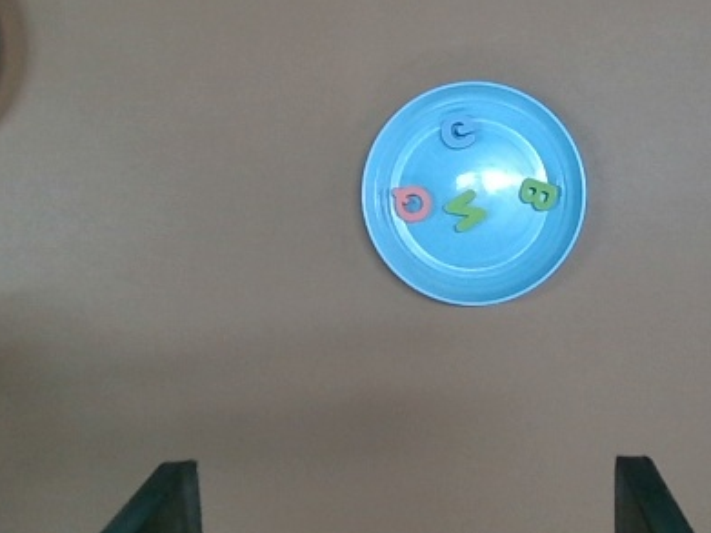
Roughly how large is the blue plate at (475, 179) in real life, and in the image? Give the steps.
Real size ≈ 19.9 cm
Edge pixels: (473, 82), (473, 304)
Size in pixels = 304 - 82 = 222 px
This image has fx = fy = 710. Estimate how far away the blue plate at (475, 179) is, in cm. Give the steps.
Depth = focal length · real size / size in pixels = 710 · 19.9 / 222 = 63.6 cm
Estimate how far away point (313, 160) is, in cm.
65.4
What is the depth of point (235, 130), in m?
0.658
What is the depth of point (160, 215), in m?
0.656
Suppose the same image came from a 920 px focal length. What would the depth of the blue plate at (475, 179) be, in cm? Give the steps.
Depth = focal length · real size / size in pixels = 920 · 19.9 / 222 = 82.5 cm
